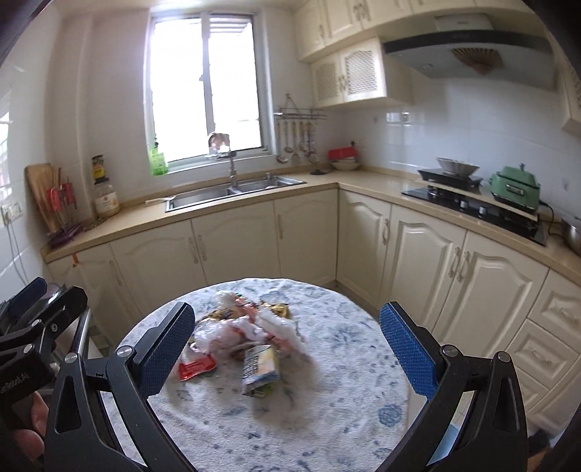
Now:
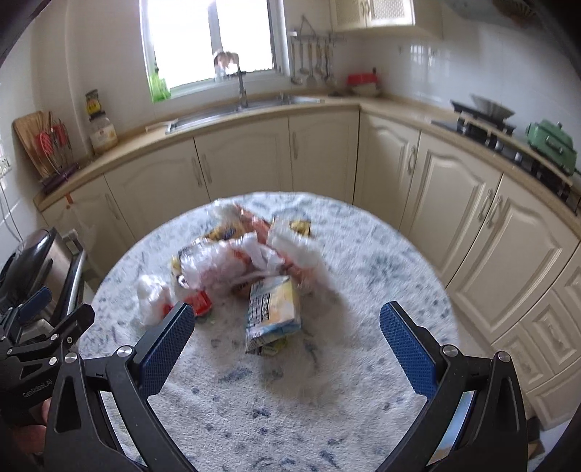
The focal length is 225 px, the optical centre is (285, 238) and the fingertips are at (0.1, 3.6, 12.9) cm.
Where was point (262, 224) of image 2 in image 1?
[252, 308]
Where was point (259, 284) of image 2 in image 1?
[250, 350]
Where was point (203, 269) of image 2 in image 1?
[210, 339]
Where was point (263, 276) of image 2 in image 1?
[253, 344]
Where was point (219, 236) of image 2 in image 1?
[220, 316]
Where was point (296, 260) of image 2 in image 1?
[276, 333]
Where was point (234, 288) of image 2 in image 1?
[233, 353]
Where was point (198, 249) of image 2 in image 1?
[206, 325]
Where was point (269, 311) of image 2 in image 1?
[258, 367]
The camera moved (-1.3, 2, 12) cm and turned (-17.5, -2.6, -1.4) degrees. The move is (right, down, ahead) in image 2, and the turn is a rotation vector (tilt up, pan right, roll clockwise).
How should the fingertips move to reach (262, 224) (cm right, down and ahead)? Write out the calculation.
Same point in image 1: (252, 308)
Lens distortion: too large to triangulate
Depth by eye ≈ 28.2 cm
Right of the camera = (x − centre x) × depth / focal length = (262 − 285) × 28.2 / 225 = -2.9 cm
Down from the camera = (y − centre y) × depth / focal length = (224 − 238) × 28.2 / 225 = -1.8 cm
From the fingertips = (right, down, depth) − fingertips = (-2.9, -1.8, 28.2) − (0.1, 3.6, 12.9) = (-3.0, -5.4, 15.3) cm
Between the fingers? no
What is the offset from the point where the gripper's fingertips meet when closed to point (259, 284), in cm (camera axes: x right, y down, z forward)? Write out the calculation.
Same point in image 1: (250, 350)
Lens distortion: too large to triangulate
Depth by eye ≈ 24.9 cm
Right of the camera = (x − centre x) × depth / focal length = (259 − 285) × 24.9 / 225 = -2.9 cm
Down from the camera = (y − centre y) × depth / focal length = (284 − 238) × 24.9 / 225 = 5.1 cm
From the fingertips = (right, down, depth) − fingertips = (-2.9, 5.1, 24.9) − (0.1, 3.6, 12.9) = (-3.0, 1.5, 12.0) cm
Between the fingers? no
